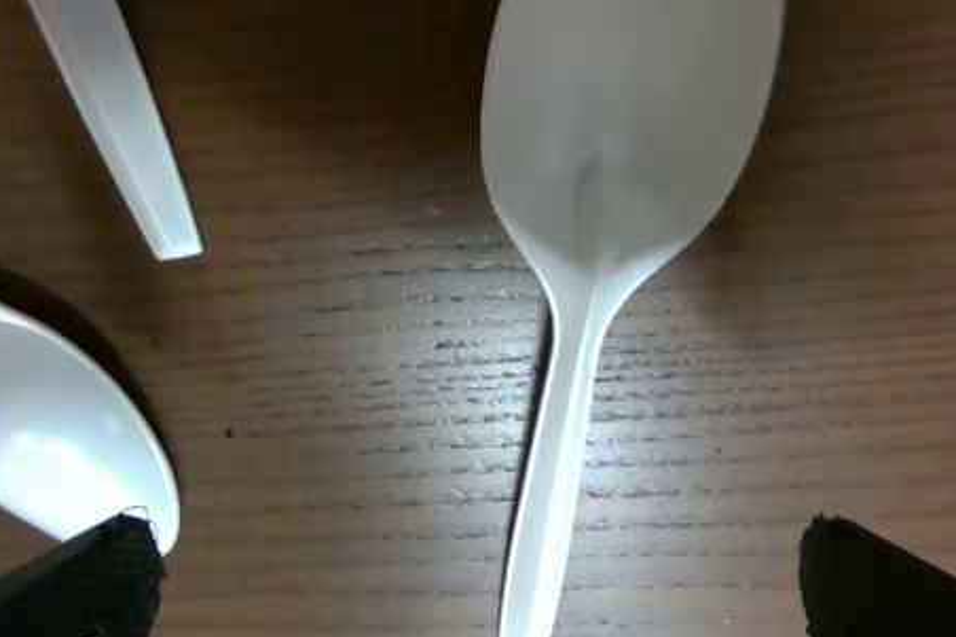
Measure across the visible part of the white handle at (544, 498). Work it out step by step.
True span ≈ 1.1 cm
Opposite edges: (521, 494), (575, 504)
Span in pixels = √((575 − 521)² + (504 − 494)²) = 55 px
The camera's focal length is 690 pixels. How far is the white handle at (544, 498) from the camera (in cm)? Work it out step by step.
Distance = focal length × true span ÷ span in pixels = 690 × 1.1 ÷ 55 = 13.8 cm
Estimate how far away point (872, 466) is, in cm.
13.0
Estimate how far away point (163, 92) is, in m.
0.10
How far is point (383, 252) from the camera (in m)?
0.11
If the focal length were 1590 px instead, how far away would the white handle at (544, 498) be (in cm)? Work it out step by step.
Distance = focal length × true span ÷ span in pixels = 1590 × 1.1 ÷ 55 = 31.8 cm
